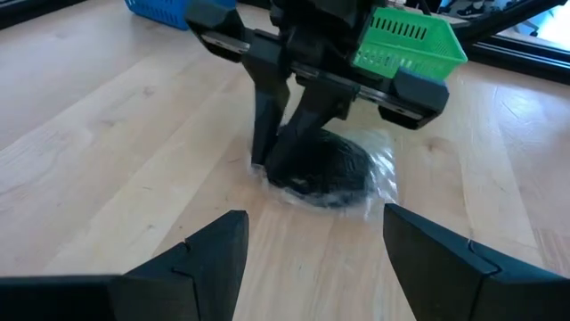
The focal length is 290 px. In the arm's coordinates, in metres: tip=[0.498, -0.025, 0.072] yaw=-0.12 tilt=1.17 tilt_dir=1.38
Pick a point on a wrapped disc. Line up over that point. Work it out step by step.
Wrapped disc: pixel (325, 169)
Where the gripper would land: (286, 293)
Error right in the image ≈ 0.026 m
Error up in the image ≈ 0.084 m
Image right, in the arm's axes = (cos(yaw), sin(yaw)) = (cos(-0.12), sin(-0.12)) = (0.993, -0.120)
Image up, in the arm's axes = (-sin(yaw), cos(yaw)) = (0.120, 0.993)
Move = error right × image right + error up × image up = 0.026 × (0.993, -0.120) + 0.084 × (0.120, 0.993) = (0.036, 0.080) m
Target = tip + move = (0.498, -0.025) + (0.036, 0.080) = (0.534, 0.055) m
Distance to move = √(0.036² + 0.080²) = 0.088 m
Lined up before the move (within 0.02 m)? 0.088 ≥ 0.02, so no
